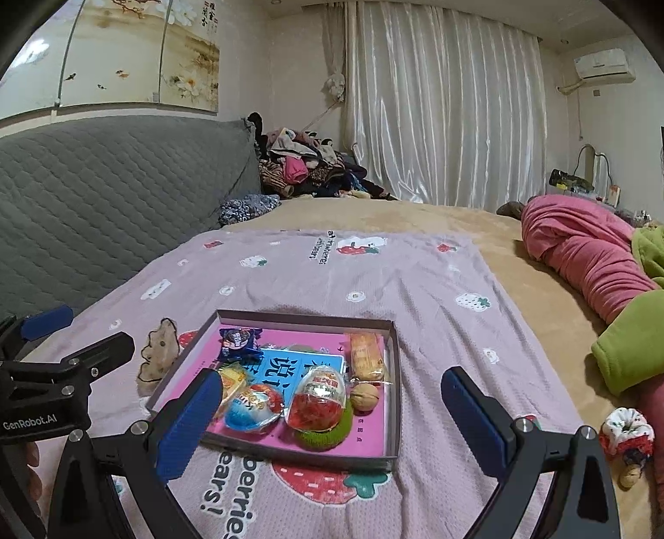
> Length of the straight line joining the spot at pixel 130,188 and the wafer bar at pixel 366,356? No need to be exact. Reply in plain English.
The Euclidean distance from the spot at pixel 130,188 to the wafer bar at pixel 366,356 measures 0.92 metres.
> Find the difference in distance from the camera, the biscuit packet at pixel 237,341 versus the shallow box at pixel 392,380. No need to be exact. Reply in plain English.
Measured from the camera, the biscuit packet at pixel 237,341 sits behind the shallow box at pixel 392,380 by 0.06 metres.
> depth of the bed at pixel 487,220
No need to be exact. Reply in plain English.
The estimated depth of the bed at pixel 487,220 from the camera is 1.16 metres.
> How far does the camera sit from the wafer bar at pixel 366,356? No need to be exact. Reply in plain English.
Judging by eye, the wafer bar at pixel 366,356 is 0.33 metres from the camera.
> What distance separates the spot at pixel 506,265 from the bed at pixel 487,220? No need to be exact. Reply in plain English.
The distance of the spot at pixel 506,265 from the bed at pixel 487,220 is about 0.63 metres.
> Which sits further from the lens, the walnut at pixel 364,397 or the printed sheet at pixel 423,285? Reply in plain English.
From the camera's viewpoint, the farther of the printed sheet at pixel 423,285 and the walnut at pixel 364,397 is the printed sheet.
